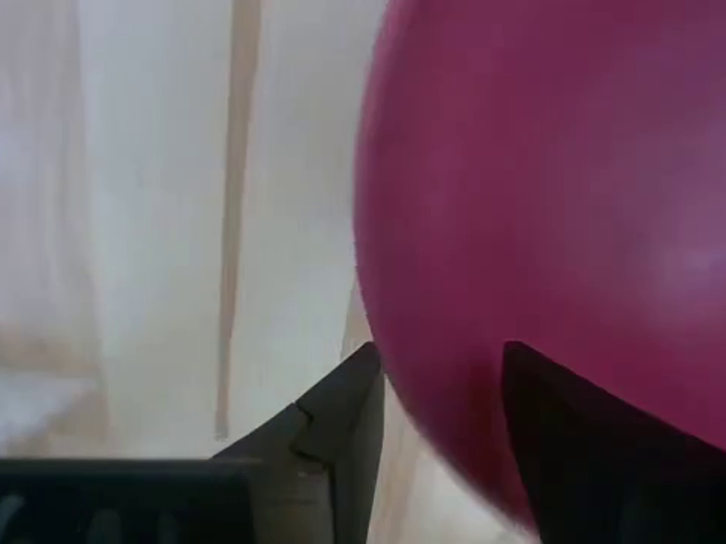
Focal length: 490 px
[request] Report the depth value at point [363, 449]. A rough figure will do.
[reply] 0.08 m
[request] 0.24 m — is point [263, 76] closer than that to the camera? (yes/no)
[reply] yes
[request] Range to point [94, 144]? A rough figure will do.
[reply] 0.15 m
[request] Out of point [318, 130] and point [126, 405], which one is the farther away?
[reply] point [126, 405]
[request] Is point [285, 256] at less than 0.3 m from the camera? (yes/no)
[reply] yes
[request] If you measured straight from point [318, 130] to point [363, 449] with a ruler, what would you get? A rough figure will do.
[reply] 0.09 m
[request] Based on this photo, what's the distance between point [714, 68] and point [126, 405]? A rough figure will do.
[reply] 0.21 m
[request] Can you tell how far point [714, 68] is from the camera? A rough figure will do.
[reply] 0.11 m
